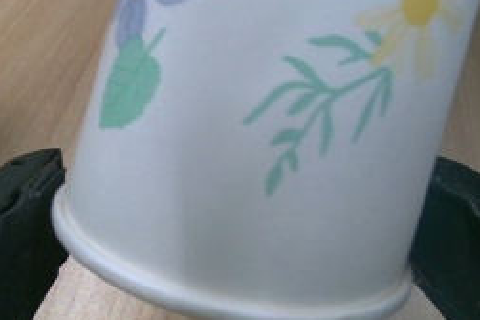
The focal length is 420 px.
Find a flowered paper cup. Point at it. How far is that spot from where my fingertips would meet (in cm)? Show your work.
Where the fingertips would meet: pixel (241, 185), depth: about 11.2 cm
Flowered paper cup: pixel (236, 205), depth: about 6.3 cm
Ahead = object depth - fingertip depth = 6.3 - 11.2 = -4.9 cm
Right of the fingertips: about -0.5 cm
Down from the fingertips: about 0.2 cm
Total distance = sqrt(ahead^2 + right^2 + down^2) = sqrt((-4.9)^2 + (-0.5)^2 + 0.2^2) = 4.9 cm
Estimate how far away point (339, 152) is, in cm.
6.2
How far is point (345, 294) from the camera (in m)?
0.07
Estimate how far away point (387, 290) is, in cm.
7.2
